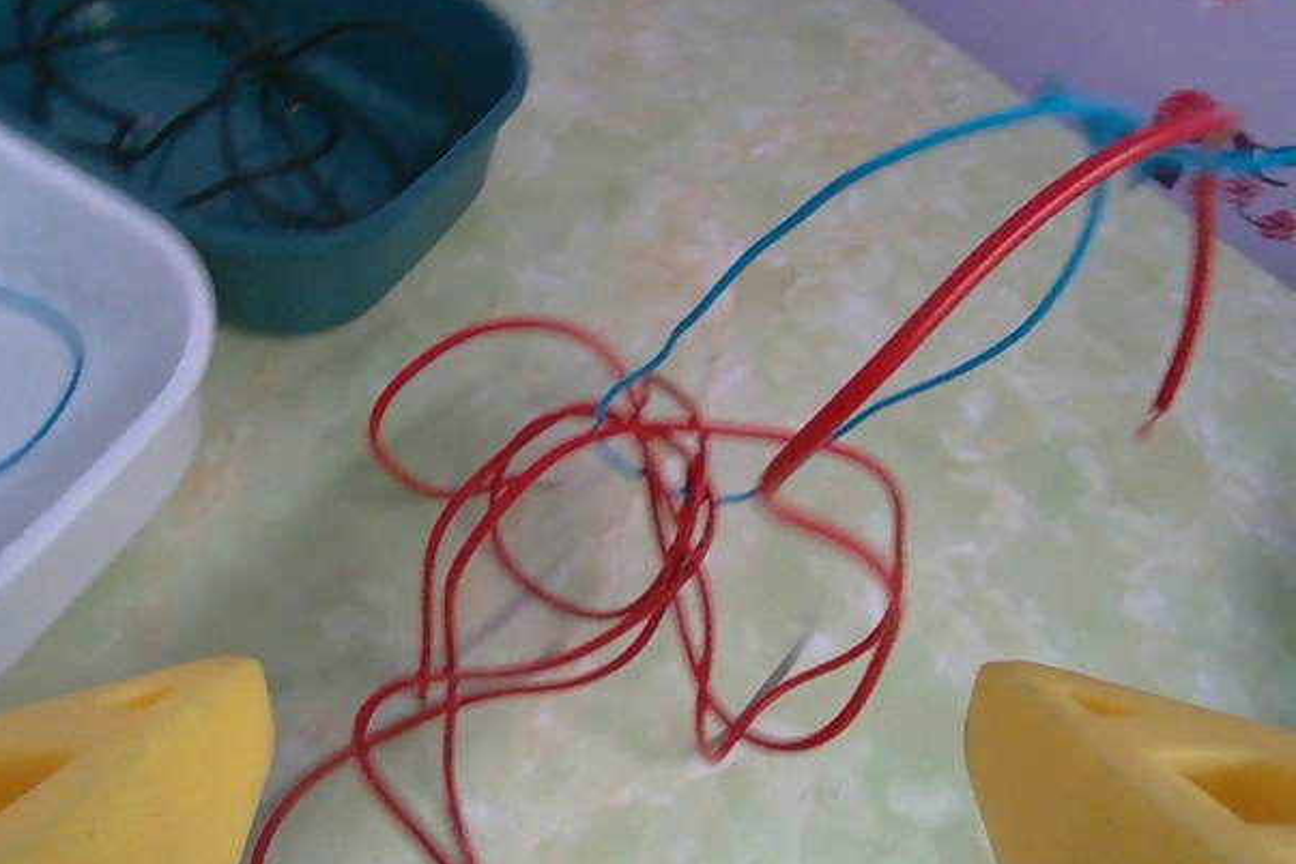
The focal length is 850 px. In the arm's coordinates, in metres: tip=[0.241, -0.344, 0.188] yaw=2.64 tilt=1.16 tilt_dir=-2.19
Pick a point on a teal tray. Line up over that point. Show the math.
Teal tray: at (439, 97)
Where the gripper would land: (462, 854)
Offset right in the picture ≈ -0.047 m
Offset up in the picture ≈ 0.287 m
Picture right, in the arm's axes = (cos(yaw), sin(yaw)) = (cos(2.64), sin(2.64)) = (-0.877, 0.481)
Picture up, in the arm's axes = (-sin(yaw), cos(yaw)) = (-0.481, -0.877)
Move = offset right × picture right + offset up × picture up = -0.047 × (-0.877, 0.481) + 0.287 × (-0.481, -0.877) = (-0.097, -0.274) m
New position = tip + move = (0.241, -0.344) + (-0.097, -0.274) = (0.144, -0.618) m
Distance to move = √((-0.097)² + (-0.274)²) = 0.291 m
Already lined up (within 0.02 m)? 0.291 ≥ 0.02, so no
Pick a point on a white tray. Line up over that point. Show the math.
White tray: at (22, 216)
Where the gripper would land: (462, 854)
Offset right in the picture ≈ -0.160 m
Offset up in the picture ≈ 0.160 m
Picture right, in the arm's axes = (cos(yaw), sin(yaw)) = (cos(2.64), sin(2.64)) = (-0.877, 0.481)
Picture up, in the arm's axes = (-sin(yaw), cos(yaw)) = (-0.481, -0.877)
Move = offset right × picture right + offset up × picture up = -0.160 × (-0.877, 0.481) + 0.160 × (-0.481, -0.877) = (0.063, -0.217) m
New position = tip + move = (0.241, -0.344) + (0.063, -0.217) = (0.304, -0.561) m
Distance to move = √(0.063² + (-0.217)²) = 0.226 m
Already lined up (within 0.02 m)? 0.226 ≥ 0.02, so no
